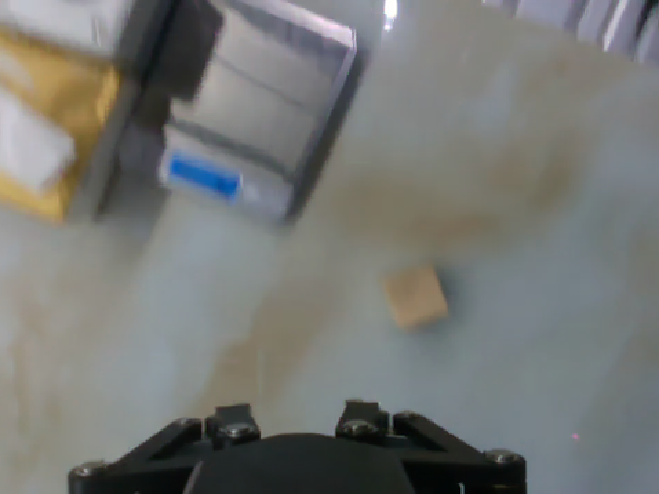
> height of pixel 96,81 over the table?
Pixel 96,81 is 5.3 cm above the table.
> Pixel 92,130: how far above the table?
Relative to the table, the height of pixel 92,130 is 5.3 cm.
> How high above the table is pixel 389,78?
Relative to the table, the height of pixel 389,78 is 0.0 cm.
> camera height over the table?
The lens's height over the table is 37.4 cm.
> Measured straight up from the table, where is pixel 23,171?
Measured up from the table, pixel 23,171 is at 6.3 cm.
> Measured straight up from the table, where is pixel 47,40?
Relative to the table, the height of pixel 47,40 is 6.1 cm.
